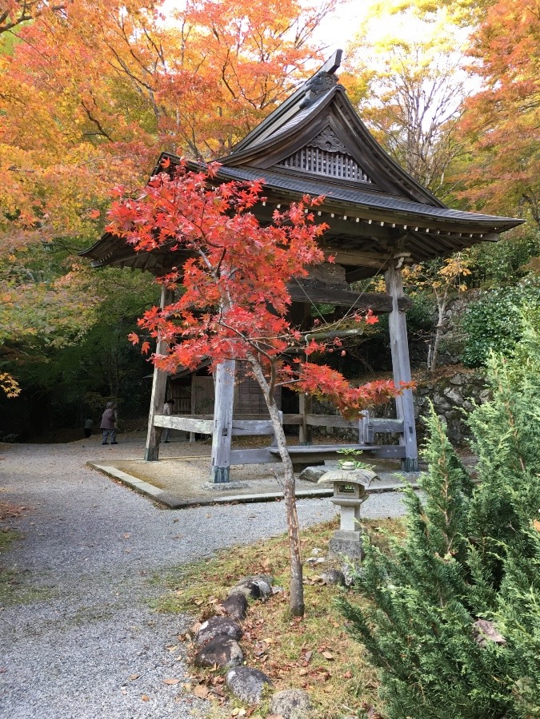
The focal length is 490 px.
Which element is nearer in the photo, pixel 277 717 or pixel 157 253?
pixel 277 717

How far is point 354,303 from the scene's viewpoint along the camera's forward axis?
7.54 m

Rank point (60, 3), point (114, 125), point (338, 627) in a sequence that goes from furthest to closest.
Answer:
1. point (114, 125)
2. point (60, 3)
3. point (338, 627)

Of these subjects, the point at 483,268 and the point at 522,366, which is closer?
the point at 522,366

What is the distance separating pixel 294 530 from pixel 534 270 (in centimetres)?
975

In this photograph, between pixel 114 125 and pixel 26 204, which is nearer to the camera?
pixel 26 204

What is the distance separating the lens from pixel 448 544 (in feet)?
5.51

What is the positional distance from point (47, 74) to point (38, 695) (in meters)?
10.7

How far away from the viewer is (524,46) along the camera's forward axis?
32.0ft

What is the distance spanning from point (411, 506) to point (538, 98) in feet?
42.0

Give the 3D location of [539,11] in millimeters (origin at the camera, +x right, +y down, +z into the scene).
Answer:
(5185, -6701, 9398)

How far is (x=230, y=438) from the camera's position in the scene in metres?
6.90

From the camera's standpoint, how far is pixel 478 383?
10789 mm

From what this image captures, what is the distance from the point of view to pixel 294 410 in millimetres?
15641

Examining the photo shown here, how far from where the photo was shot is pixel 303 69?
514 inches

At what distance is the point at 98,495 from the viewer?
6.84 meters

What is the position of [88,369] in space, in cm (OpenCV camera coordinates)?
(-697, 38, 1877)

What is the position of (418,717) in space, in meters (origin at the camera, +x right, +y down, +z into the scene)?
(0.49, 1.18, 1.62)

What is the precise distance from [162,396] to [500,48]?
1004 centimetres

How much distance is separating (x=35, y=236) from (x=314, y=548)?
648 cm

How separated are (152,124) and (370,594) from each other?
1469cm

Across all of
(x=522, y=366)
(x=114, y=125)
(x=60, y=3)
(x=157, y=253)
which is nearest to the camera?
(x=522, y=366)

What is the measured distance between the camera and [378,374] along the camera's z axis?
13992mm
